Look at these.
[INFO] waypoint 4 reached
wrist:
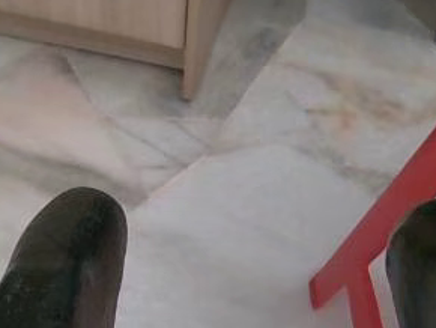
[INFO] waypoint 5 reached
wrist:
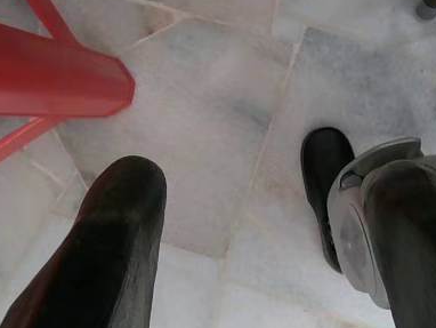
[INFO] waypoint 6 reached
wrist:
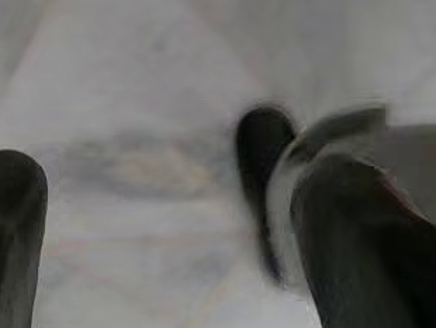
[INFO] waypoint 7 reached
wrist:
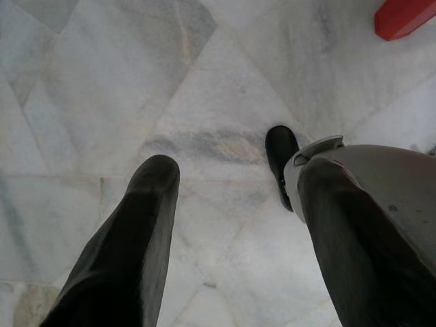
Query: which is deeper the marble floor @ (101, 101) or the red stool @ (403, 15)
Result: The marble floor is further away.
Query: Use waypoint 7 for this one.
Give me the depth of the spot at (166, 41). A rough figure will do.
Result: 642 mm or so.
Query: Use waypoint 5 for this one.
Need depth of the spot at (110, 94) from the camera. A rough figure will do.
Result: It's 584 mm away.
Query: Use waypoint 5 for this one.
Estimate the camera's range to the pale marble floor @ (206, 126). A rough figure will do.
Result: I'd estimate 639 mm.
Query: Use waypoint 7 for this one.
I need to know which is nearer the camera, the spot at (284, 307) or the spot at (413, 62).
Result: The spot at (413, 62) sits closer.
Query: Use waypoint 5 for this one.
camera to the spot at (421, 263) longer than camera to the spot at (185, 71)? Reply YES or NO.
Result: NO
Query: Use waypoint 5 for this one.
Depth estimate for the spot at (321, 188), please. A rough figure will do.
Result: 590 mm or so.
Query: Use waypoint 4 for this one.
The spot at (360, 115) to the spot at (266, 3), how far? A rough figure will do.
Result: Straight line: 280 mm.
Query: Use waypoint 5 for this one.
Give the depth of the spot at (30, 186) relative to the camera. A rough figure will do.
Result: 678 mm or so.
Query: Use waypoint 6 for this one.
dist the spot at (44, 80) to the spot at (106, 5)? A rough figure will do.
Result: Around 108 mm.
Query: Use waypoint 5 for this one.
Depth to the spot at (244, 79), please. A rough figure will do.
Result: Somewhere near 626 mm.
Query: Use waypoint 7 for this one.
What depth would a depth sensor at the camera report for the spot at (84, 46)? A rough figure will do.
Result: Maybe 678 mm.
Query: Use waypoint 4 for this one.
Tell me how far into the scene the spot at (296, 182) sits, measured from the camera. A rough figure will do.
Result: The depth is 816 mm.
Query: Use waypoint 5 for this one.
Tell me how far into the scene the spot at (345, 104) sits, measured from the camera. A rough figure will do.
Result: That's 614 mm.
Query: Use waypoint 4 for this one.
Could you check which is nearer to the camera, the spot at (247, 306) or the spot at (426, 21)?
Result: The spot at (247, 306) is closer.
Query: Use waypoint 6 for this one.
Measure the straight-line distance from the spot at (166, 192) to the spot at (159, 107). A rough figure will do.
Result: Roughly 93 mm.
